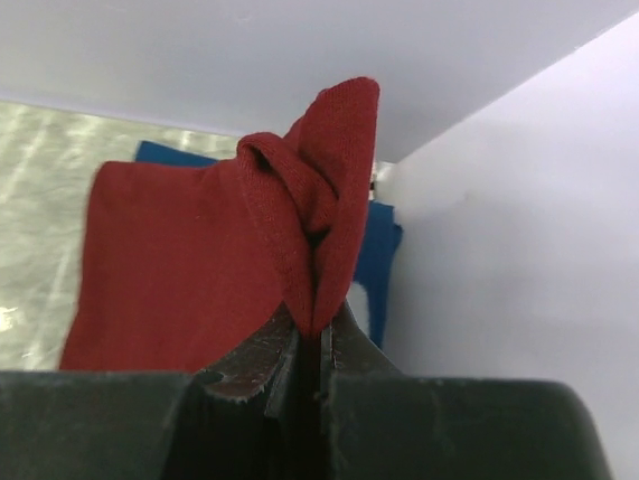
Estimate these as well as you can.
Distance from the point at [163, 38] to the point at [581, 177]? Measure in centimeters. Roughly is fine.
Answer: Just about 25 centimeters.
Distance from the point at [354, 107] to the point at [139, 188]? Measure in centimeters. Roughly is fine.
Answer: Just about 22 centimeters.
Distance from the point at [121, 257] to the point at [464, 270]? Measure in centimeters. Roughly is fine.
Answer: Just about 24 centimeters.
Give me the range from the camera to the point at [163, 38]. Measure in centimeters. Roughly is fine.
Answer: It's about 26 centimeters away.
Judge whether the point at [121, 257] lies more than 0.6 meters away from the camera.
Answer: no
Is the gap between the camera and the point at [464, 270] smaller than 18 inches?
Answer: yes
